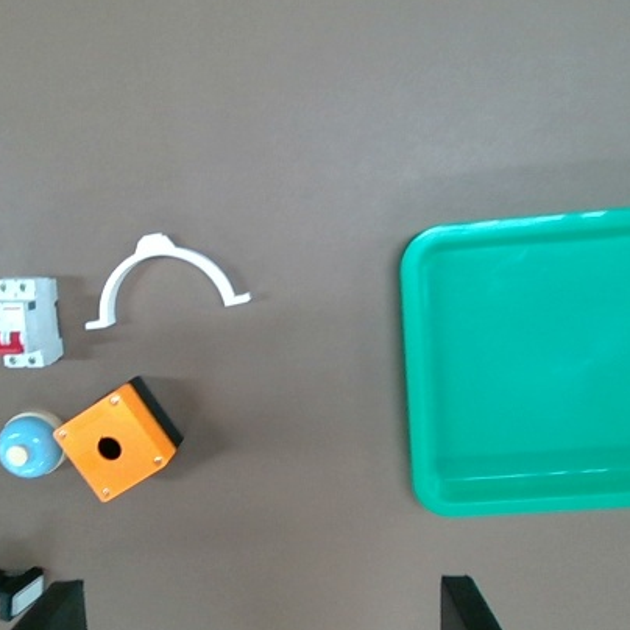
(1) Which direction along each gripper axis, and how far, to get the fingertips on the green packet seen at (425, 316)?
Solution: not in the image
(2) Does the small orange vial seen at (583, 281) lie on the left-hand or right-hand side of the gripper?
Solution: not found
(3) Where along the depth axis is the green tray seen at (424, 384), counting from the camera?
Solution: 529 mm
